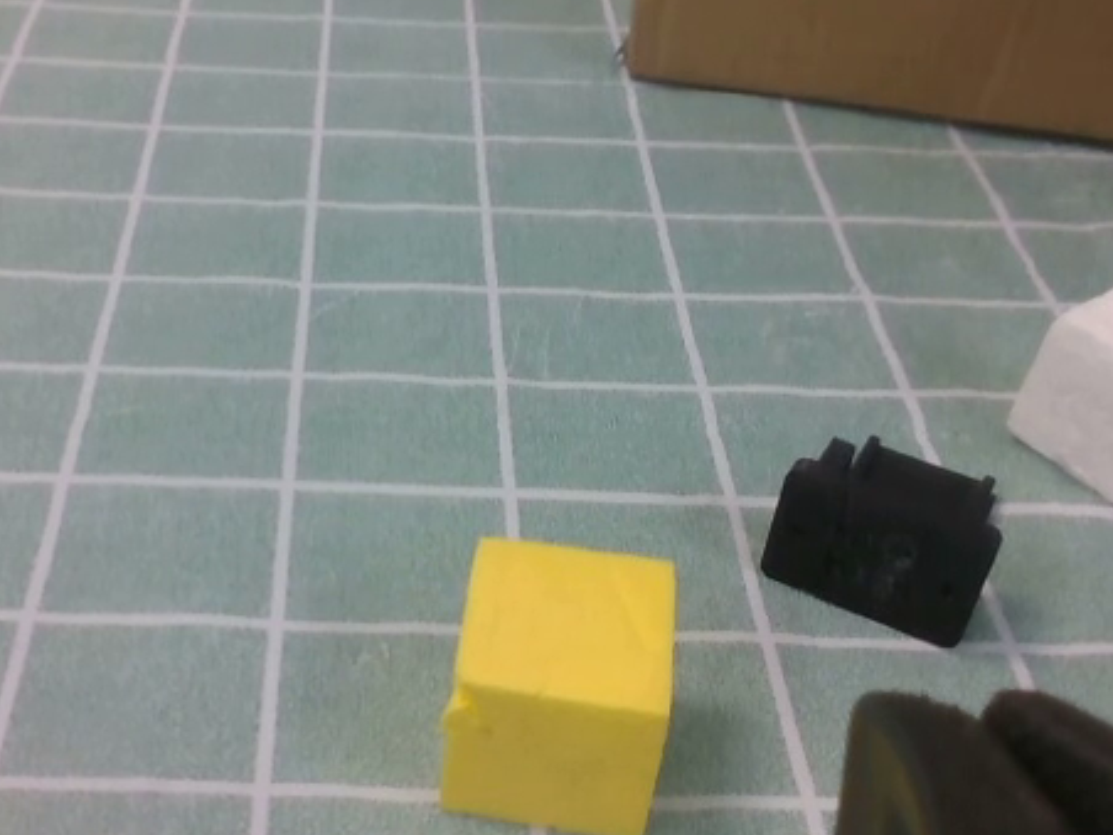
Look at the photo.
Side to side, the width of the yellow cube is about 3.5 centimeters.
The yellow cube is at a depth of 23.7 centimeters.
